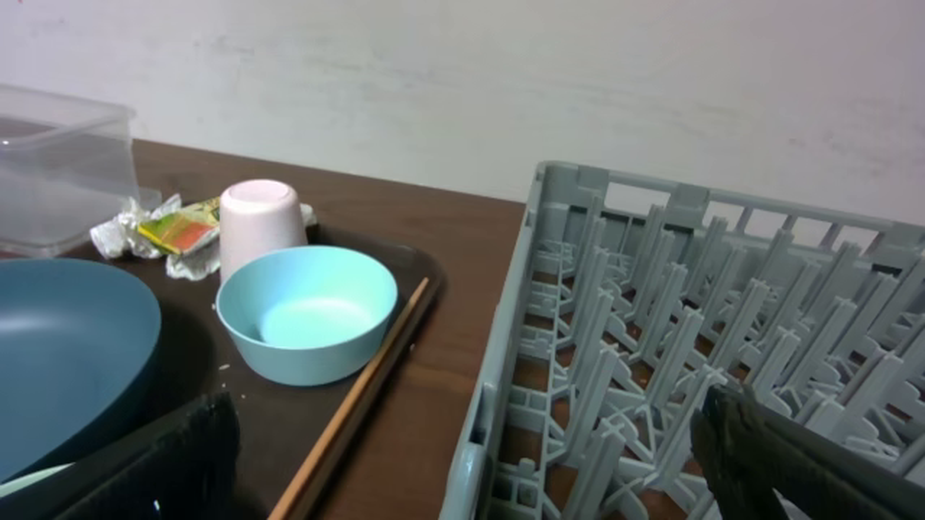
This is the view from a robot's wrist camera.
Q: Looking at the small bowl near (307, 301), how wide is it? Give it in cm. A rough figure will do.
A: 11 centimetres.
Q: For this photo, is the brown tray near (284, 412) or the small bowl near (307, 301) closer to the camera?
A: The brown tray.
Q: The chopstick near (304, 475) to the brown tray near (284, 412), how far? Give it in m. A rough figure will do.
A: 0.05 metres.
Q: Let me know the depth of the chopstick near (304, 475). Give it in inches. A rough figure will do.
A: 10 inches.
